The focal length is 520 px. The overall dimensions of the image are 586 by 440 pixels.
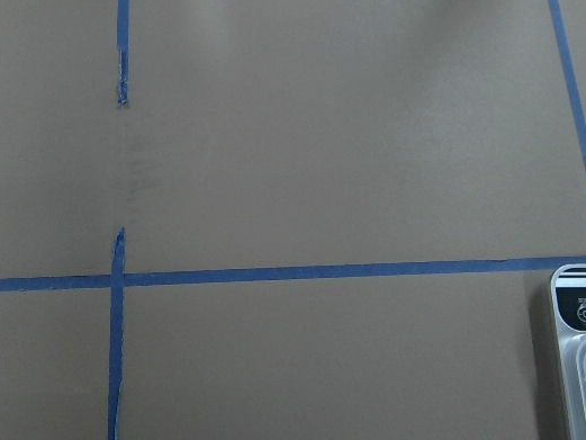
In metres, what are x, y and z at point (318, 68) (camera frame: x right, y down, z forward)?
(0.023, -0.133, 0.463)

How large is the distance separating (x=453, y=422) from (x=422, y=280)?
10.8 centimetres

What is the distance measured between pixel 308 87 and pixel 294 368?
0.236 m

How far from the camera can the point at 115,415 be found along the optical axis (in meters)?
0.375

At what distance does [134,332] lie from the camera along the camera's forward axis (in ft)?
1.283

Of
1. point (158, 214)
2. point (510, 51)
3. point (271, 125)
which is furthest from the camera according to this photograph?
point (510, 51)

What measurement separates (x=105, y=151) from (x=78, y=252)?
8.6 cm

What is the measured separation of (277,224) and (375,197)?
0.085 meters

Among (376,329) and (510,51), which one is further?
(510,51)

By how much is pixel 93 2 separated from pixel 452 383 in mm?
439

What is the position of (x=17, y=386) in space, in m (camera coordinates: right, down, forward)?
(-0.202, 0.122, 0.373)

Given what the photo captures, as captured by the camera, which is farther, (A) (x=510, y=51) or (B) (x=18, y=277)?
(A) (x=510, y=51)

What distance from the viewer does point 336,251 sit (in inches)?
16.61

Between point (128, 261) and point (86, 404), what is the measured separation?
109mm

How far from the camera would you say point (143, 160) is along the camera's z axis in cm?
42.6

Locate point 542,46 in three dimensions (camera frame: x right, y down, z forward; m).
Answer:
(0.228, -0.158, 0.488)

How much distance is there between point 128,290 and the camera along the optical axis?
0.398 m

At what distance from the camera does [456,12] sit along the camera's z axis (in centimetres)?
49.0

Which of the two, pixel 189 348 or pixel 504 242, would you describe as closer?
pixel 189 348

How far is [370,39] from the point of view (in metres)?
0.474

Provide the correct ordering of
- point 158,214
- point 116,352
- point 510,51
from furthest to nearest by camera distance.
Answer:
point 510,51 > point 158,214 > point 116,352

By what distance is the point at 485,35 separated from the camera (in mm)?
486

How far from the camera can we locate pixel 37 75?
43.7 centimetres
